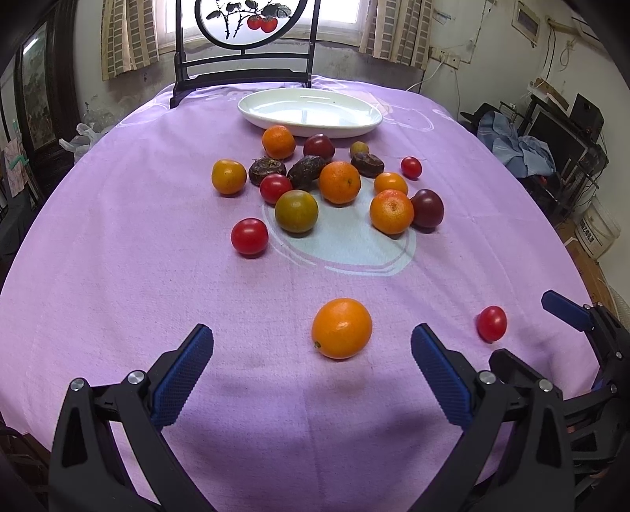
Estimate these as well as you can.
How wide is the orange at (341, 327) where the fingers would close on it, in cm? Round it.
4 centimetres
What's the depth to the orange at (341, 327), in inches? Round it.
5 inches
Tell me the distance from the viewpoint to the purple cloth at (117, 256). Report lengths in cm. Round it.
18 centimetres
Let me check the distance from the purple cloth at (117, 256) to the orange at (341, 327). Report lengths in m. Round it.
0.21 metres
